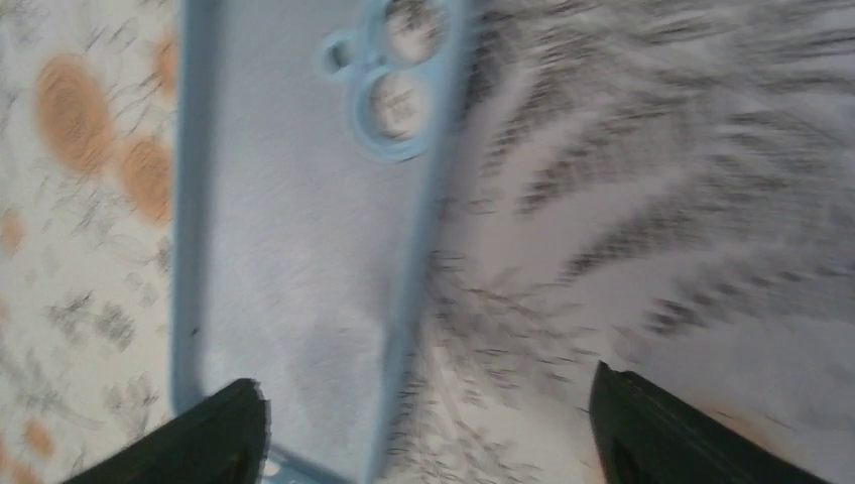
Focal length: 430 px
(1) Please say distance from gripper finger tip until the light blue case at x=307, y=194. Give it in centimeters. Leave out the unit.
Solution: 6.6
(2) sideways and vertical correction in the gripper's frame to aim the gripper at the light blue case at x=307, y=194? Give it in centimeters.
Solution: 3.7 to the left, 3.3 up
